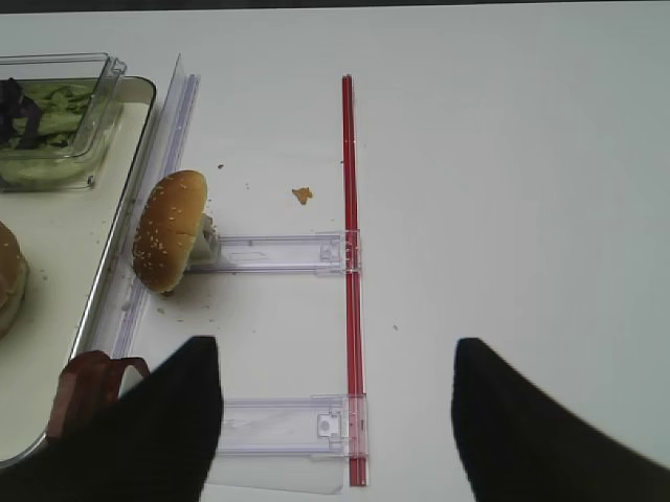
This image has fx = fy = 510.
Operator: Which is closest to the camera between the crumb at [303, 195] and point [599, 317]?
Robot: Point [599, 317] is closer.
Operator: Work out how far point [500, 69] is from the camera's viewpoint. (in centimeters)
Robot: Close to 54.5 centimeters.
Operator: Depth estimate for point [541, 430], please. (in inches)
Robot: It's about 3.1 inches away.
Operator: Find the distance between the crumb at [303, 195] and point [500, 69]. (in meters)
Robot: Somewhere around 0.267 meters.
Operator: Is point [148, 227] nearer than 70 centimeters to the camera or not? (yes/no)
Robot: yes
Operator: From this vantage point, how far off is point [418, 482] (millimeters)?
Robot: 307 millimeters from the camera.
